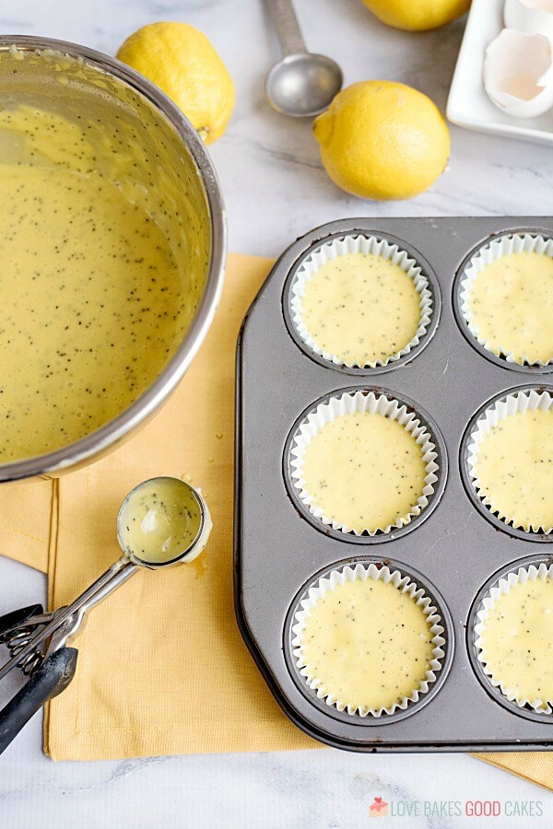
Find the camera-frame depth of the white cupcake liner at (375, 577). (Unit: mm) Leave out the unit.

566

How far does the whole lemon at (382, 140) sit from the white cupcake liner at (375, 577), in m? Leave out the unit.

0.204

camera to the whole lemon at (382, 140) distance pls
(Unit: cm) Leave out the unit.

58.6

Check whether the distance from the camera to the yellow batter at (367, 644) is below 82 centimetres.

Yes.

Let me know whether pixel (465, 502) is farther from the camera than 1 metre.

No.

